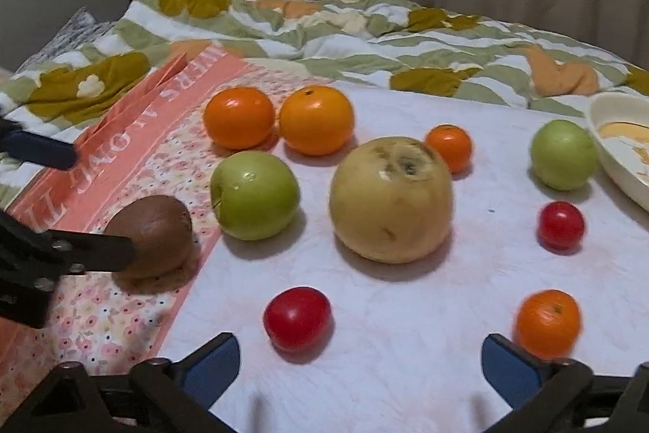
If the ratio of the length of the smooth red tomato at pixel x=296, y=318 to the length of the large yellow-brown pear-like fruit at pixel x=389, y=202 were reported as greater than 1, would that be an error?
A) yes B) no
A) yes
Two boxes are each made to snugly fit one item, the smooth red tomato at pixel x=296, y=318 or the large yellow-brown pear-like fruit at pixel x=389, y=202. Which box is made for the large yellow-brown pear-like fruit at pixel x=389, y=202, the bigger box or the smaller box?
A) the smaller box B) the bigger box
B) the bigger box
